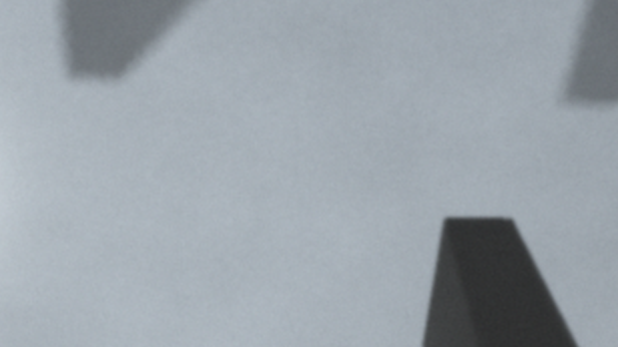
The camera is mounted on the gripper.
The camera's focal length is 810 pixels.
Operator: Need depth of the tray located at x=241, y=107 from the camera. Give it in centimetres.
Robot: Estimated at 11.5 cm.
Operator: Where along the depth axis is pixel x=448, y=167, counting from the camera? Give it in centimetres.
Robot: Roughly 12.2 cm.
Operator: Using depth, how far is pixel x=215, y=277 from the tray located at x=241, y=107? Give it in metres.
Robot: Best guess: 0.033 m.
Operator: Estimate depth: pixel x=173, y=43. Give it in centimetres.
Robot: 11.0 cm from the camera.
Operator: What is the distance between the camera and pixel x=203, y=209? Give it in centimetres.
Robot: It's roughly 12.6 cm from the lens.
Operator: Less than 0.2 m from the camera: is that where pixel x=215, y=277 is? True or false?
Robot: true
